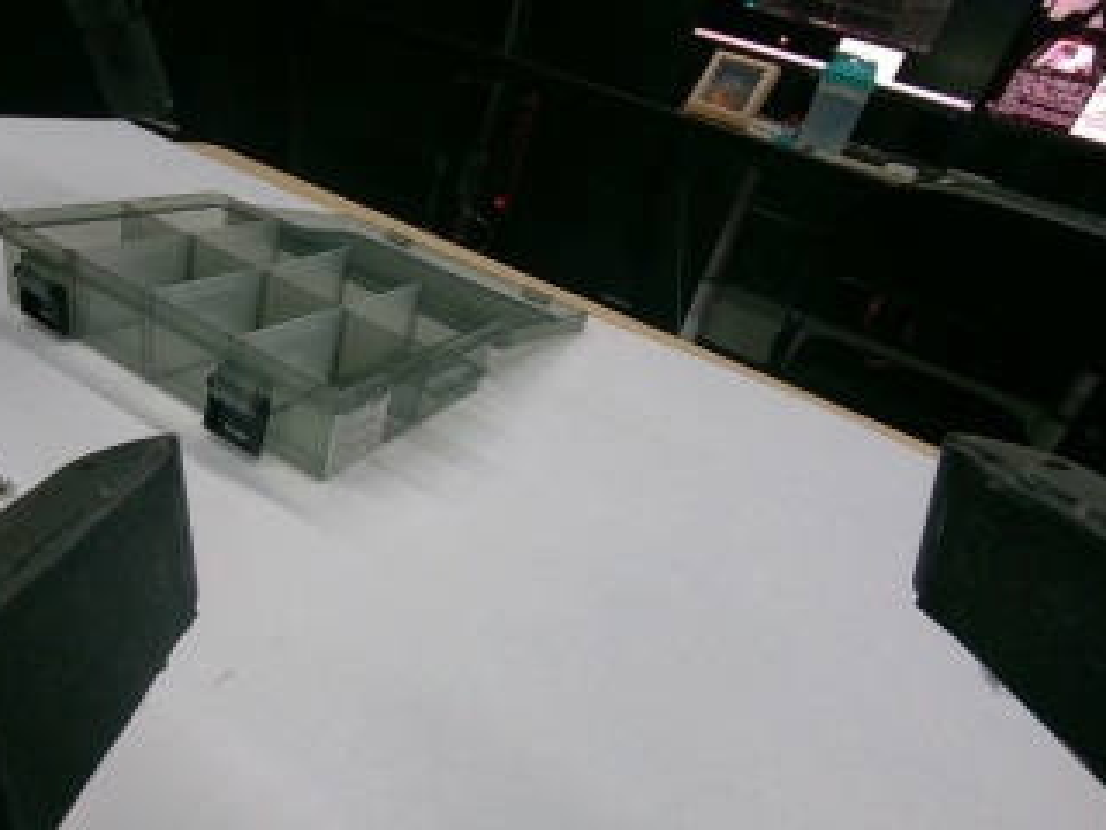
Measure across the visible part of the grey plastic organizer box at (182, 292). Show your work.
Physical size ≈ 21.4 cm
Opposite edges: (1, 226), (462, 394)
Size in the image = √((462 − 1)² + (394 − 226)²) = 491 px
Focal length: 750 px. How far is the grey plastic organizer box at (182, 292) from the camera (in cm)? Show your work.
Depth = focal length × physical size ÷ size in the image = 750 × 21.4 ÷ 491 = 32.7 cm
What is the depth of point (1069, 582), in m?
0.07
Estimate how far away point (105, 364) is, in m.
0.32
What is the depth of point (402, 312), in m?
0.37
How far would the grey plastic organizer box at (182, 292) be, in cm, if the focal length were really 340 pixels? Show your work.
Depth = focal length × physical size ÷ size in the image = 340 × 21.4 ÷ 491 = 14.8 cm
